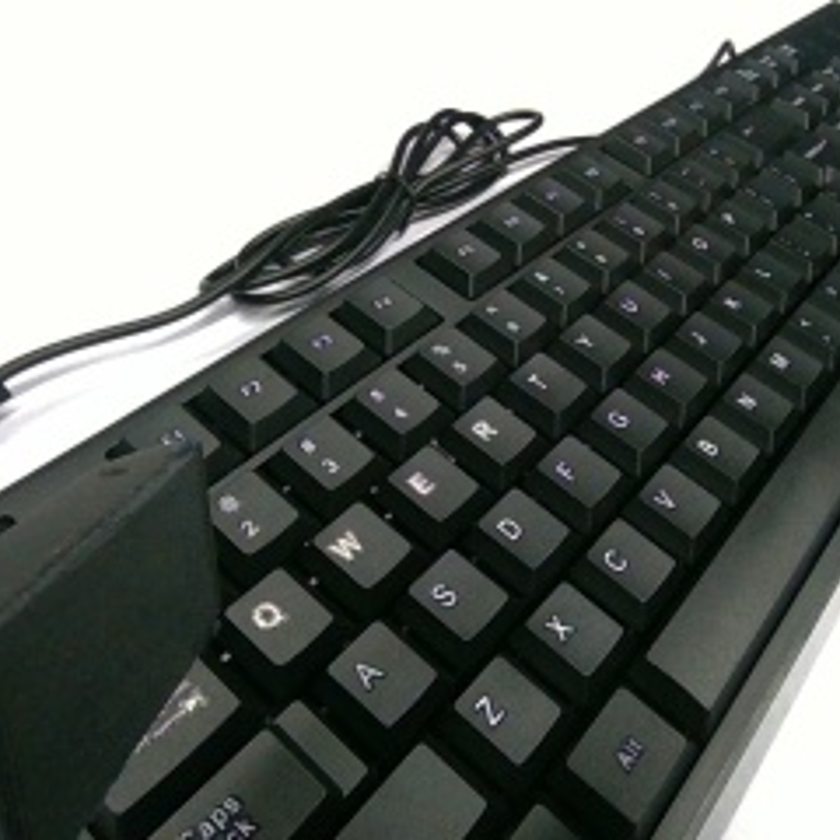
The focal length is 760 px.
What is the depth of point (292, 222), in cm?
21.6
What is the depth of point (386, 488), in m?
0.148
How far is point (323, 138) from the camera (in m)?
0.256
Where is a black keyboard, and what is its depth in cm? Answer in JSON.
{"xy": [554, 449], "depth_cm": 16.0}
